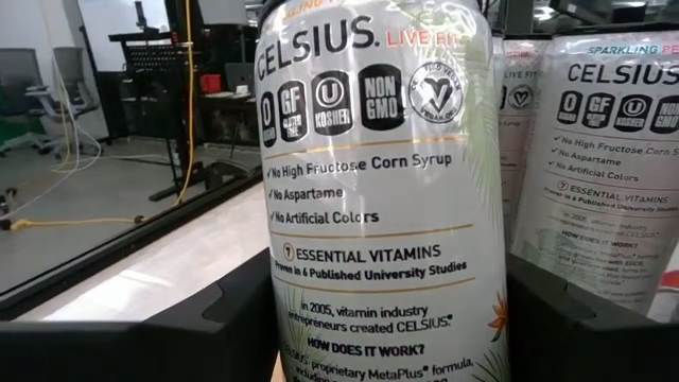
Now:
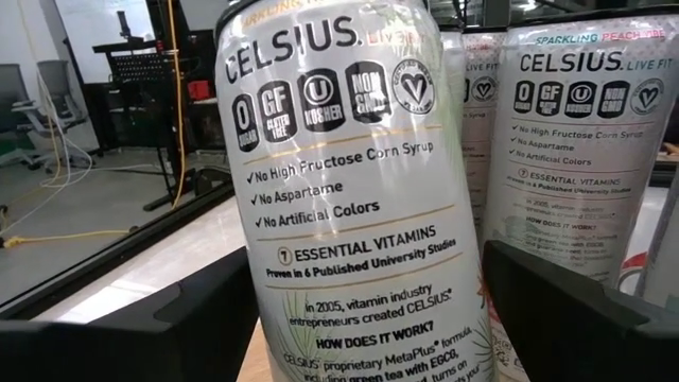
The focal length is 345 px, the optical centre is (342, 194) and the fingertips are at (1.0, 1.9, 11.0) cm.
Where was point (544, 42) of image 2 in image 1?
[597, 52]
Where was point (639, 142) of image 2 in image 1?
out of view
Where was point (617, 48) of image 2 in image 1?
[677, 61]
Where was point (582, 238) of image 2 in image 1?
[622, 255]
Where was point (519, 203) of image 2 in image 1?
[555, 216]
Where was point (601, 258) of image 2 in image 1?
[639, 277]
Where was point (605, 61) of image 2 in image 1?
[664, 74]
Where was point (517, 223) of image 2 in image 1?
[551, 236]
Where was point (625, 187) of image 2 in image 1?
[672, 206]
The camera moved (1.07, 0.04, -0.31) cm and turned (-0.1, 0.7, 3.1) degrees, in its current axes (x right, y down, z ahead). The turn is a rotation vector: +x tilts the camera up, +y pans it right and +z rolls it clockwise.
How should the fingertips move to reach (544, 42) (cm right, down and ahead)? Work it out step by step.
Match in image 1: (597, 52)
Lens distortion: small
With the camera's turn undone = (597, 52) rotated by (0.1, -0.7, -3.1) degrees = (583, 39)
Parallax in x = 583 - 544 = 39 px
Pixels from centre = 583 - 342 = 241 px
Depth = (focal length · move right - pixels from centre · move ahead) / parallax = (345 · 1.07 - 241 · (-0.31)) / 39 = (369.15 - (-74.71)) / 39 = 443.86 / 39 = 11.4 cm
Right of the camera = (x - centre x) · depth / focal length = (544 - 342) · 11.4 / 345 = 6.7 cm
Down from the camera = (y - centre y) · depth / focal length = (42 - 194) · 11.4 / 345 = -5.0 cm
From the fingertips = (right, down, depth) - fingertips = (6.7, -5.0, 11.4) - (1.0, 1.9, 11.0) = (5.7, -6.9, 0.4) cm
Would closing now pinch that exact spot? no
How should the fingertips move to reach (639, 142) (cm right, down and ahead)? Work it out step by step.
Match in image 1: out of view, so can't triangulate
Depth by eye ≈ 11.3 cm
Right of the camera ≈ 9.9 cm
Down from the camera ≈ -1.7 cm
From the fingertips = (right, down, depth) - fingertips = (9.9, -1.7, 11.3) - (1.0, 1.9, 11.0) = (8.9, -3.6, 0.3) cm
Would closing now pinch that exact spot? no
